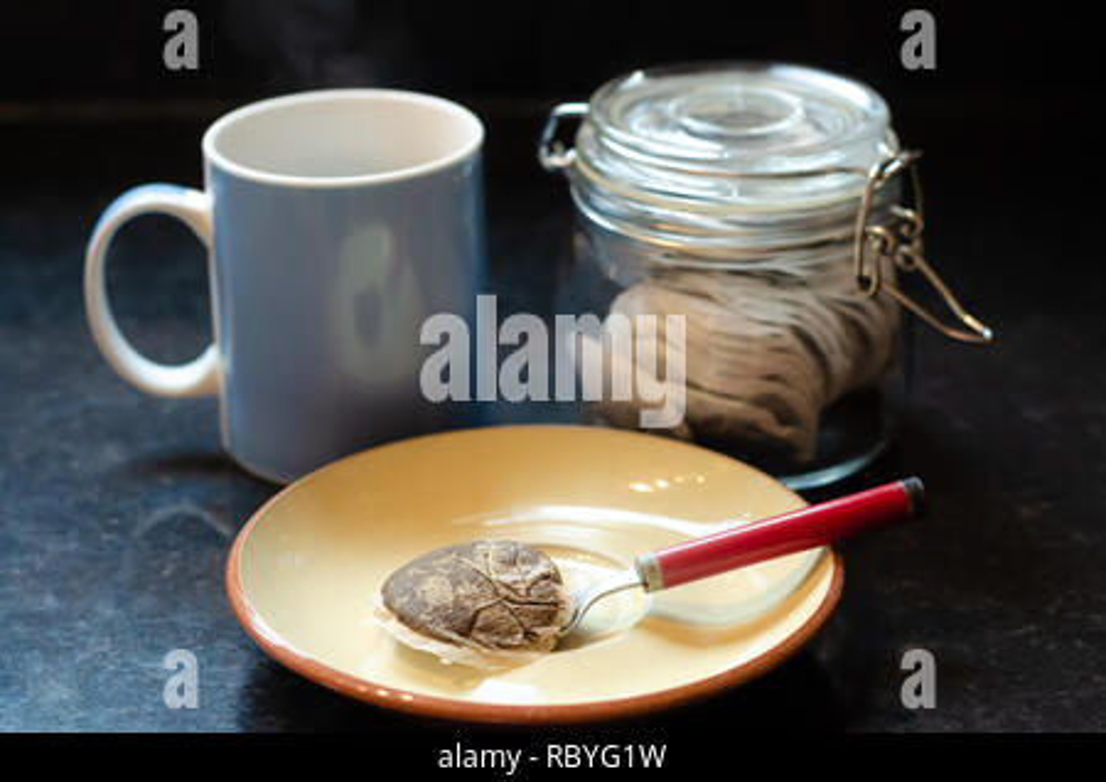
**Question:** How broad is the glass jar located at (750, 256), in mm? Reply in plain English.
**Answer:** About 110 mm across.

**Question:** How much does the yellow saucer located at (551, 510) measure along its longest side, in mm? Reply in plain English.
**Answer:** I'd guess 165 mm.

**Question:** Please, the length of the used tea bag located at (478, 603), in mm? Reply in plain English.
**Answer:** Approximately 49 mm.

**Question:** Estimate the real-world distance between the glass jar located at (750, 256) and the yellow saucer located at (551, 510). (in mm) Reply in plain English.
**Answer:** That's roughly 91 mm.

